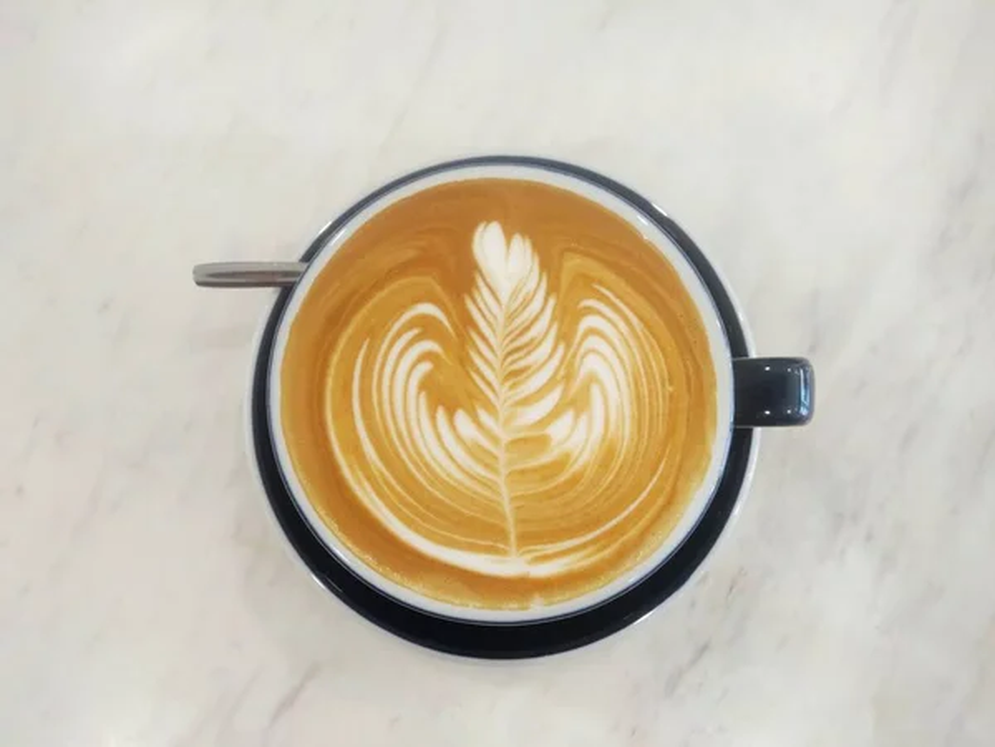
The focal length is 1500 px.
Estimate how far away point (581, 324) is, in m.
0.40
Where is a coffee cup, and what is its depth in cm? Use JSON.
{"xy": [506, 405], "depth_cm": 39.2}
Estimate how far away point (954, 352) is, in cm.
45.4
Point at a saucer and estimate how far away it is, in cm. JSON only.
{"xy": [533, 629], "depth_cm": 40.4}
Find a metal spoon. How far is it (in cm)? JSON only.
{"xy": [247, 274], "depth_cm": 41.3}
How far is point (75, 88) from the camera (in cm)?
46.6
